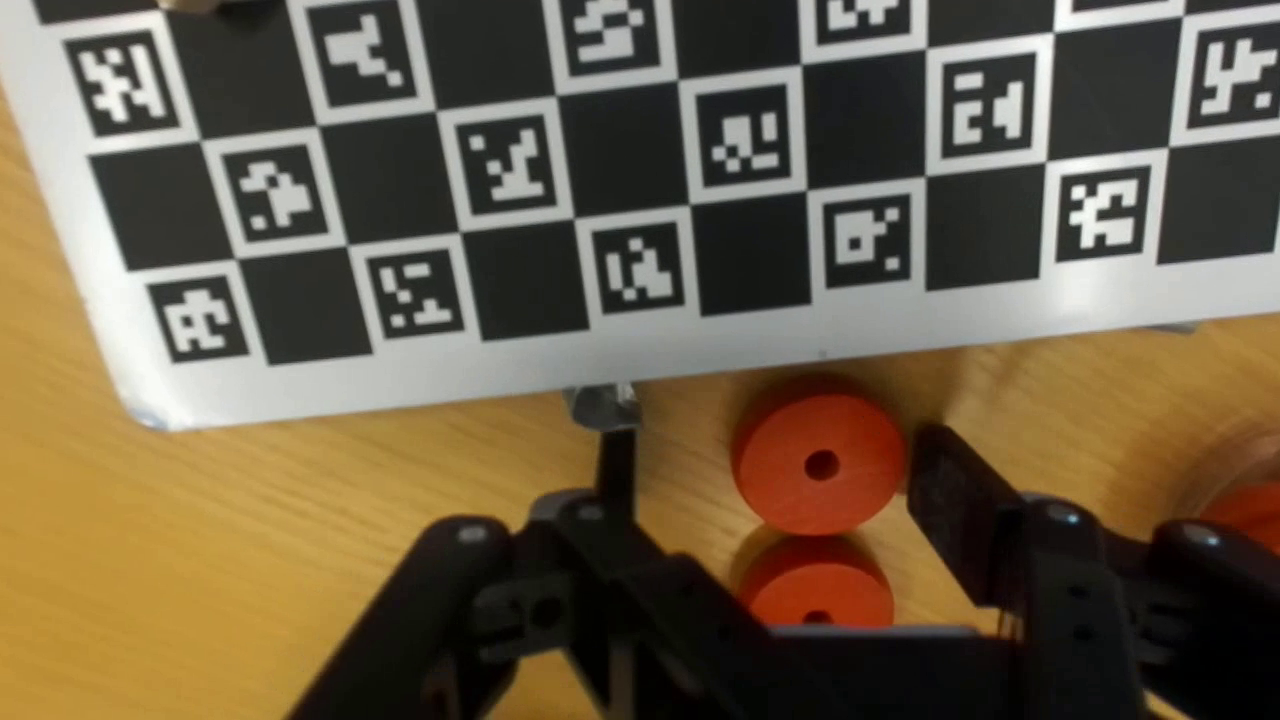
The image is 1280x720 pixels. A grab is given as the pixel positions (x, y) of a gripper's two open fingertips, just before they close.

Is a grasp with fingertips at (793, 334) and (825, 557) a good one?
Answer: No

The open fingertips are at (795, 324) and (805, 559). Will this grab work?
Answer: No

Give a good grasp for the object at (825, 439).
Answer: [[690, 495], [939, 397]]

